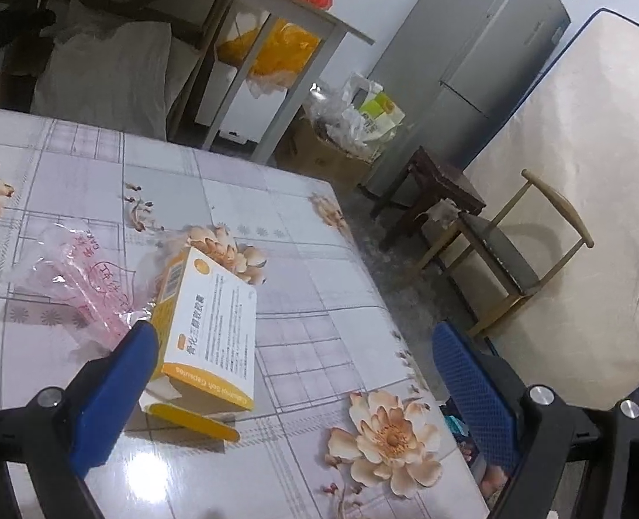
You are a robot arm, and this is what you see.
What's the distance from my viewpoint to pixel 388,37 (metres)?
Its depth is about 1.884 metres.
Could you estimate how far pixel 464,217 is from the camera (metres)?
The camera is 1.264 metres from pixel 464,217.
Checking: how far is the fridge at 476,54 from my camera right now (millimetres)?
Roughly 1451 millimetres.
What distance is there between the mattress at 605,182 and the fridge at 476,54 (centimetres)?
Roughly 88.5 centimetres.
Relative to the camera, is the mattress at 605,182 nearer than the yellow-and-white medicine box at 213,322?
No
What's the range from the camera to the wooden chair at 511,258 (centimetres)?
It's about 125.0 centimetres away.
